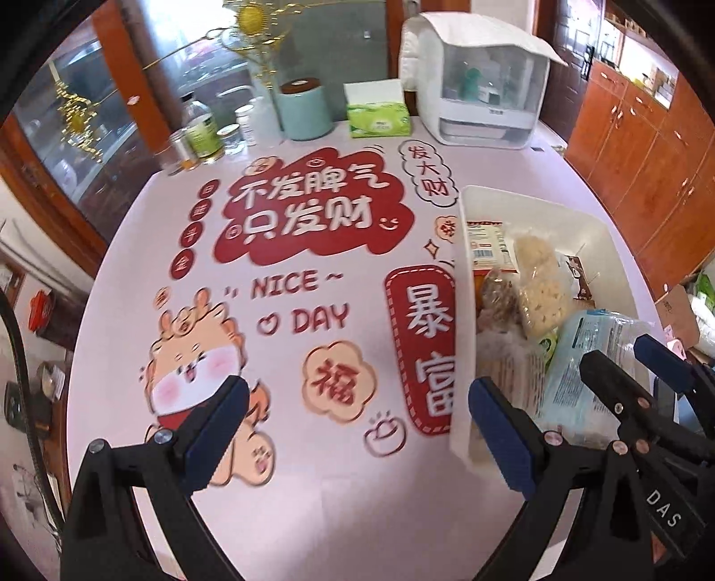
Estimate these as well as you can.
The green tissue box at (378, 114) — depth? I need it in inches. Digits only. 18.3
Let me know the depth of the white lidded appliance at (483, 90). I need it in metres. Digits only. 0.358
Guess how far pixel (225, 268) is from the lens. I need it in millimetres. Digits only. 360
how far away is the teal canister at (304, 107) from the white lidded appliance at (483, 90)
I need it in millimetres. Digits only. 360
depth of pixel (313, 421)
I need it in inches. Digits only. 9.6
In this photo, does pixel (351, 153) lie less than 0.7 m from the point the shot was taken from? Yes
